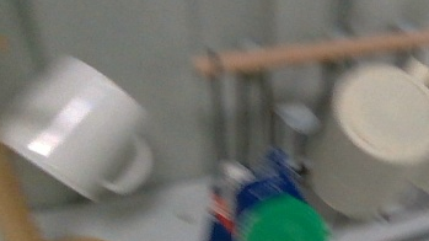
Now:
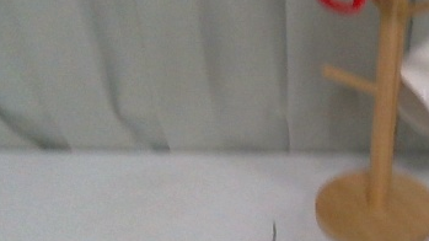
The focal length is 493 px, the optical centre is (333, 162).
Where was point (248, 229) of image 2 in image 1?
out of view
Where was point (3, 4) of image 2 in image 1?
out of view
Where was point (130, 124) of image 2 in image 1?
out of view
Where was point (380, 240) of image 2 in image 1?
out of view
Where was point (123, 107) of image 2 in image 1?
out of view
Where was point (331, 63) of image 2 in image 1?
out of view
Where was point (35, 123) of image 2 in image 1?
out of view
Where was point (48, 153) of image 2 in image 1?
out of view
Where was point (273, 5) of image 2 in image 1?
out of view
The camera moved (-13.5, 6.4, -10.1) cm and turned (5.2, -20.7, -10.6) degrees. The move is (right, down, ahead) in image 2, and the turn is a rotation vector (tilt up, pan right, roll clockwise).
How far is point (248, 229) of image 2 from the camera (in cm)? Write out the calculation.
Match in image 1: out of view, so can't triangulate
Depth by eye ~ 49.0 cm
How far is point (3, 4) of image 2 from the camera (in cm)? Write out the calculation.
Match in image 1: out of view, so can't triangulate
Depth by eye ~ 46.8 cm
